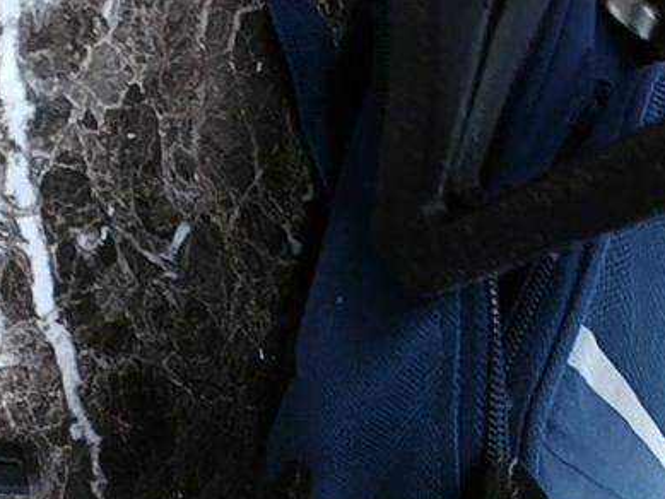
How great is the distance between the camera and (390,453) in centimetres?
10.1

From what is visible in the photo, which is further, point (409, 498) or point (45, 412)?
point (45, 412)

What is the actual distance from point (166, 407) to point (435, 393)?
0.088 metres

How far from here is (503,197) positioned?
0.076m

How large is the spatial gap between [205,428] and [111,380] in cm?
3.4

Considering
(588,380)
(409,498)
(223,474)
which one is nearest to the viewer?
(409,498)

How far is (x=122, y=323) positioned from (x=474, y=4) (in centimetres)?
11.6

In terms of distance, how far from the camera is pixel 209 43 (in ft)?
0.505

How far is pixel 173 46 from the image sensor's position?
146mm

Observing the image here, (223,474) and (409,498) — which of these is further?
(223,474)

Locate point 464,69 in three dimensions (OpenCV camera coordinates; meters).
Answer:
(0.019, -0.026, 0.080)

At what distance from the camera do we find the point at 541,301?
0.116m

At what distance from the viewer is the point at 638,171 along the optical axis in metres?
0.057

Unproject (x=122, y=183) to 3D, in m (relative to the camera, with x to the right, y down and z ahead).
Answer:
(-0.054, -0.016, 0.142)

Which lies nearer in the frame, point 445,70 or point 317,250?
point 445,70

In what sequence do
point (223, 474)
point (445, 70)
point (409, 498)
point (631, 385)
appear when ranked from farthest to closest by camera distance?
point (223, 474), point (631, 385), point (409, 498), point (445, 70)

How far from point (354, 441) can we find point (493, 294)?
0.037 m

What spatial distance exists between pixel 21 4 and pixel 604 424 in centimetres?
17.8

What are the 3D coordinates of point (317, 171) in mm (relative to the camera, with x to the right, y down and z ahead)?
(-5, -24, 183)

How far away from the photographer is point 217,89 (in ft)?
0.518

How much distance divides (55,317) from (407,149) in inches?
3.82

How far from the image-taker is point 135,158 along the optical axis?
144 millimetres

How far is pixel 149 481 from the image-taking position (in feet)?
0.505
